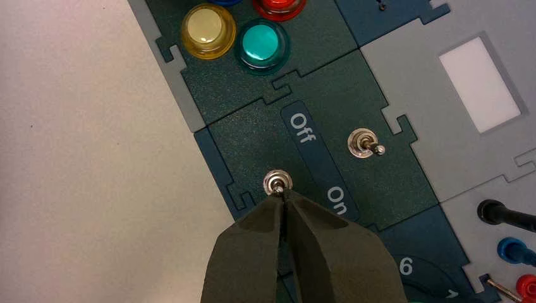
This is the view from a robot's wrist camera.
### Depth reading at the bottom switch @ x=276, y=182, in cm? Roughly is fine. Answer in a sentence.
The estimated depth of the bottom switch @ x=276, y=182 from the camera is 16 cm.

### Compute the depth of the twin silver toggle @ x=363, y=143 in camera coordinates. Measure in cm. Roughly is fine. Answer in a sentence.
The distance from the camera to the twin silver toggle @ x=363, y=143 is 15 cm.

### Is the twin silver toggle @ x=363, y=143 more than 3.1 cm in width?
No.

